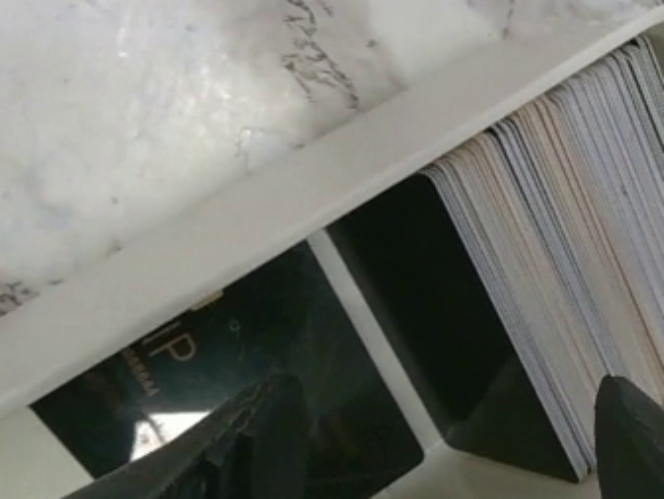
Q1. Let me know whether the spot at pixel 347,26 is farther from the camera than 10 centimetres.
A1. Yes.

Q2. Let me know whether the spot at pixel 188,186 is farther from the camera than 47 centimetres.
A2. No.

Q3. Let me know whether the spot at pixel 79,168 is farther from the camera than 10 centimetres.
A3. Yes.

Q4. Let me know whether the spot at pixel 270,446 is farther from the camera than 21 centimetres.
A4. No.

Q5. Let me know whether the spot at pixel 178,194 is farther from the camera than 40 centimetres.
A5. No.

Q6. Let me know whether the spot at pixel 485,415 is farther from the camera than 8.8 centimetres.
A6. Yes.

